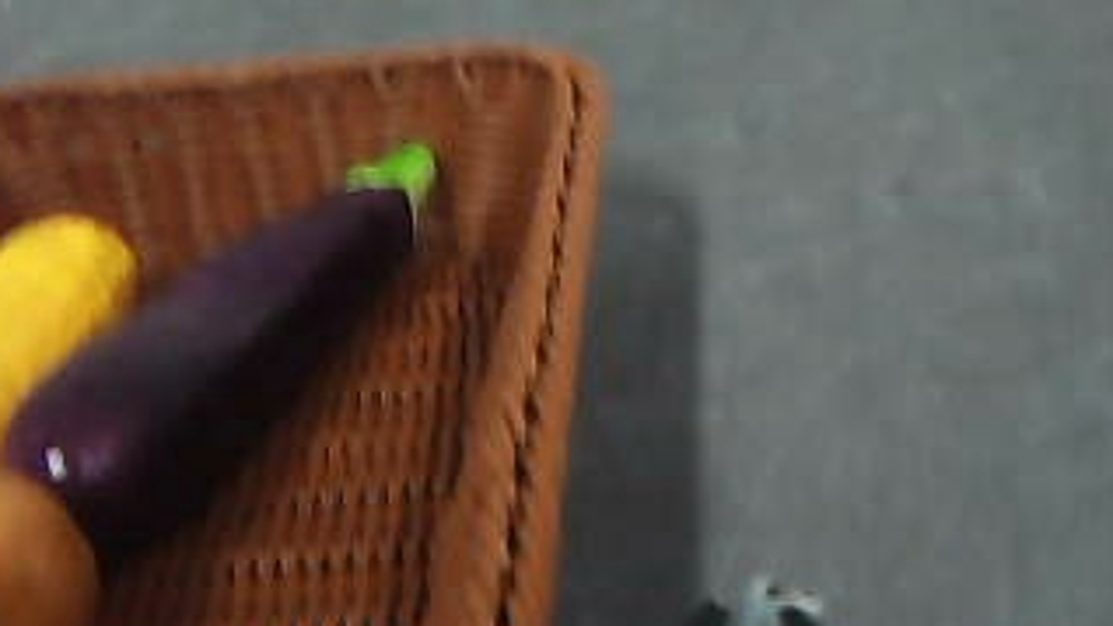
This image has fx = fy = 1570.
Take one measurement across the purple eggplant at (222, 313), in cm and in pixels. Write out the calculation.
Real size ≈ 3.8 cm
Edge pixels: (182, 273), (296, 387)
Size in pixels = √((296 − 182)² + (387 − 273)²) = 161 px
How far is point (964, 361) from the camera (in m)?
0.418
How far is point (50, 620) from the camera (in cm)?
28.7
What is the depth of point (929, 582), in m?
0.348
